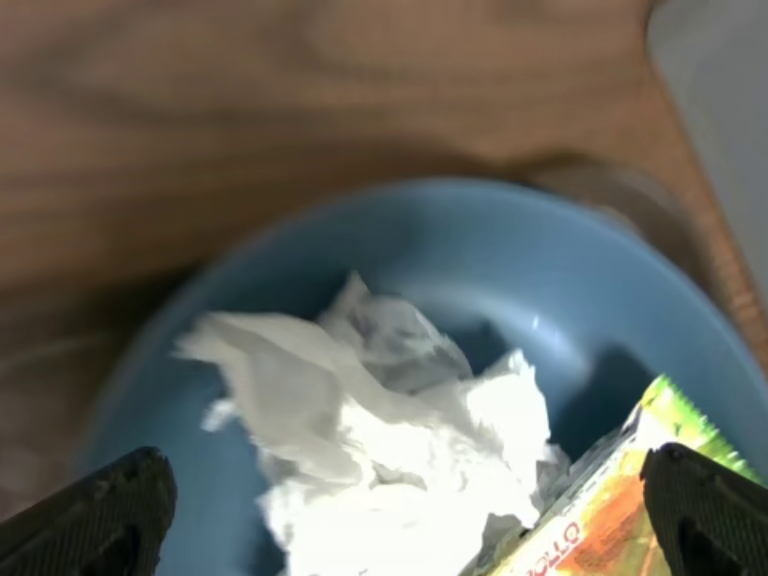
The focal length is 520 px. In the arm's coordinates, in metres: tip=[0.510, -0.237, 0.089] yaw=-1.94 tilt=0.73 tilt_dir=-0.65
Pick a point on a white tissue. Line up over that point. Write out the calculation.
White tissue: at (399, 455)
Going straight down, the gripper lands at: (361, 455)
Offset right in the image ≈ 0.011 m
Offset up in the image ≈ 0.000 m
Image right, in the arm's axes = (cos(yaw), sin(yaw)) = (cos(-1.94), sin(-1.94)) = (-0.361, -0.933)
Image up, in the arm's axes = (-sin(yaw), cos(yaw)) = (0.933, -0.361)
Move = offset right × image right + offset up × image up = 0.011 × (-0.361, -0.933) + 0.000 × (0.933, -0.361) = (-0.004, -0.010) m
Goal = tip + move = (0.510, -0.237) + (-0.004, -0.010) = (0.506, -0.247) m
Length of the move = √((-0.004)² + (-0.010)²) = 0.011 m
Lined up before the move (within 0.02 m)? 0.011 < 0.02, so yes
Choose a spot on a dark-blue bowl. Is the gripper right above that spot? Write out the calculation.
Dark-blue bowl: at (524, 274)
Going straight down, the gripper lands at: (361, 455)
Offset right in the image ≈ 0.055 m
Offset up in the image ≈ 0.057 m
Image right, in the arm's axes = (cos(yaw), sin(yaw)) = (cos(-1.94), sin(-1.94)) = (-0.361, -0.933)
Image up, in the arm's axes = (-sin(yaw), cos(yaw)) = (0.933, -0.361)
Move = offset right × image right + offset up × image up = 0.055 × (-0.361, -0.933) + 0.057 × (0.933, -0.361) = (0.033, -0.072) m
Goal = tip + move = (0.510, -0.237) + (0.033, -0.072) = (0.543, -0.309) m
Length of the move = √(0.033² + (-0.072)²) = 0.079 m
Lined up (within 0.02 m)? 0.079 ≥ 0.02, so no
